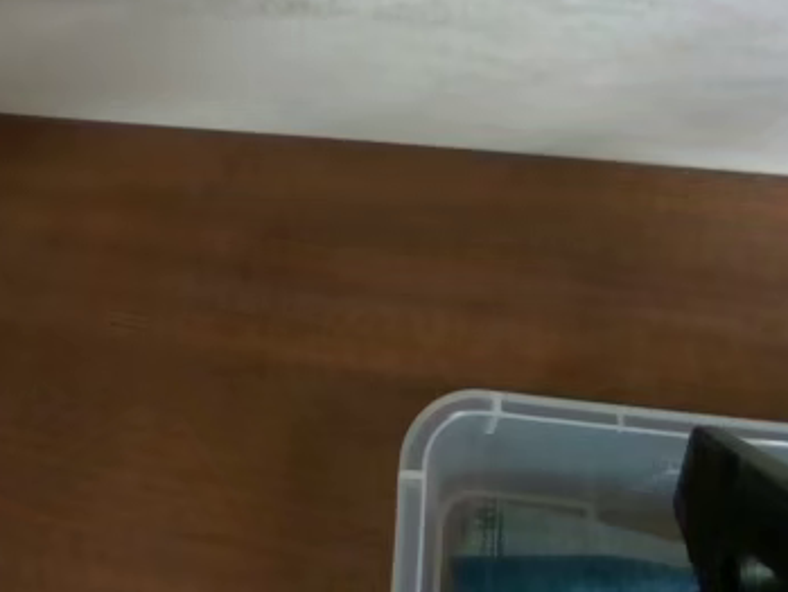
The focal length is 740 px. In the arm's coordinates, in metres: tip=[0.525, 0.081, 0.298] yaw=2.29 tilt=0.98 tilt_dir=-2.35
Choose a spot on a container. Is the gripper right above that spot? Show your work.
Container: at (536, 477)
Spot straight below the gripper: (390, 585)
Offset right in the picture ~ 0.065 m
Offset up in the picture ~ 0.038 m
Picture right, in the arm's axes = (cos(yaw), sin(yaw)) = (cos(2.29), sin(2.29)) = (-0.659, 0.752)
Picture up, in the arm's axes = (-sin(yaw), cos(yaw)) = (-0.752, -0.659)
Move = offset right * picture right + offset up * picture up = 0.065 * (-0.659, 0.752) + 0.038 * (-0.752, -0.659) = (-0.071, 0.024) m
Target = tip + move = (0.525, 0.081) + (-0.071, 0.024) = (0.454, 0.105) m
Distance to move = sqrt((-0.071)**2 + 0.024**2) = 0.075 m
Lined up (within 0.02 m)? 0.075 >= 0.02, so no
